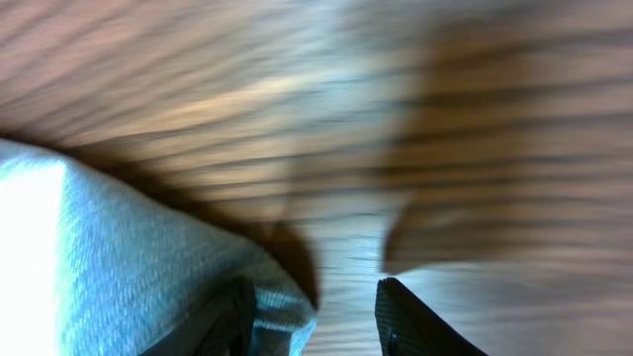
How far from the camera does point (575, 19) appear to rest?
69mm

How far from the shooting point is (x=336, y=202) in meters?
0.100

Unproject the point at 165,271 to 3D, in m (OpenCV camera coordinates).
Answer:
(-0.045, 0.029, 0.098)

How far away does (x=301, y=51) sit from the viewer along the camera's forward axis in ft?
0.281

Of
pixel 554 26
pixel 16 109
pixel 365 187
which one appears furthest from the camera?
pixel 16 109

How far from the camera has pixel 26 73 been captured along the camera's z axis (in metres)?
0.111

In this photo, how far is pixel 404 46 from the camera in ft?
0.259

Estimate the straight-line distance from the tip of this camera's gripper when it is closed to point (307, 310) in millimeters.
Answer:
20

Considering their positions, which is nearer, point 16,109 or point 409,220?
point 409,220

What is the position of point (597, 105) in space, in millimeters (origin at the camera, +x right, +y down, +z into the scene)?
(66, -17, 73)

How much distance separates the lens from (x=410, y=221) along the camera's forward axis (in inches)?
3.78

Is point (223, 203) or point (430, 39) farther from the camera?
point (223, 203)

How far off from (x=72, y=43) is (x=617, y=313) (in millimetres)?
184

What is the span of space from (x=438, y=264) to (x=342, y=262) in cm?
3.0

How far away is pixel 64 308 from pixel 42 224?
2.8cm

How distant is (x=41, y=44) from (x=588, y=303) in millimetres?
188

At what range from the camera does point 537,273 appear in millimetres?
92

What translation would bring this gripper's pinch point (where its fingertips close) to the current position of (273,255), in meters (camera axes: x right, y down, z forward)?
(-0.014, -0.007, 0.019)

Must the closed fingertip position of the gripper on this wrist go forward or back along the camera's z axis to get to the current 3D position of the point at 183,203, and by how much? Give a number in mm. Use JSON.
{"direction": "forward", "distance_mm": 21}

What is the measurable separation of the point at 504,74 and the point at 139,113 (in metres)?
0.107

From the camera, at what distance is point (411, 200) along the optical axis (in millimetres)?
93

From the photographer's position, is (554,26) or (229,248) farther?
(229,248)

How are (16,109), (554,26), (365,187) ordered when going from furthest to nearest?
(16,109)
(365,187)
(554,26)

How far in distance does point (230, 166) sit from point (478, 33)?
7.8 centimetres

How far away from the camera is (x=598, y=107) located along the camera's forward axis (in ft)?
0.241

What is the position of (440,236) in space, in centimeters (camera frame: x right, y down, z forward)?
(3.8, 1.8, 9.6)

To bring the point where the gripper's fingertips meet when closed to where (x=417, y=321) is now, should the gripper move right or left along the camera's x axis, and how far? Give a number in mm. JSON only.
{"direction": "right", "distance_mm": 21}
